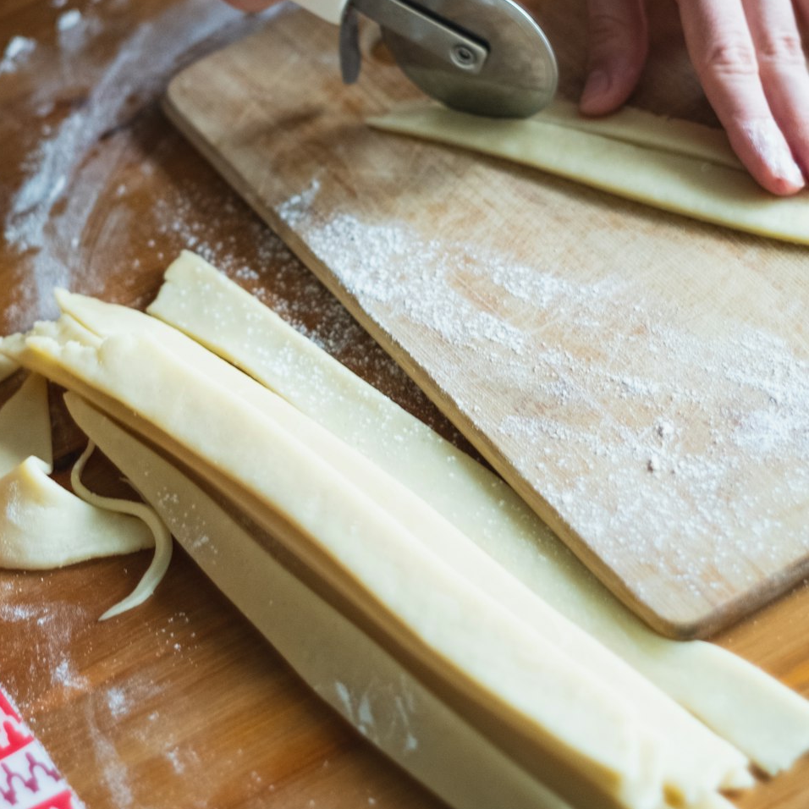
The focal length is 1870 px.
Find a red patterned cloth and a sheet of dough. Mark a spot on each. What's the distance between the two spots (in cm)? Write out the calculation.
Red patterned cloth: at (8, 769), depth ≈ 59.7 cm
Sheet of dough: at (470, 562), depth ≈ 60.6 cm
Gap across the image ≈ 16.2 cm
Depth gap = 60.6 − 59.7 = 0.9 cm
Total distance = √(gap across the image² + depth gap²) = √(16.2² + 0.9²) = 16.2 cm
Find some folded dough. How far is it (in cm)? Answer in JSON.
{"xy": [27, 495], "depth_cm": 63.9}
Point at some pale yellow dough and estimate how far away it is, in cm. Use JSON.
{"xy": [394, 562], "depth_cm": 58.9}
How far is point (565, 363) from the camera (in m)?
0.661
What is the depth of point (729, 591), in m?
0.596
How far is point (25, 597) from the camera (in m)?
0.635
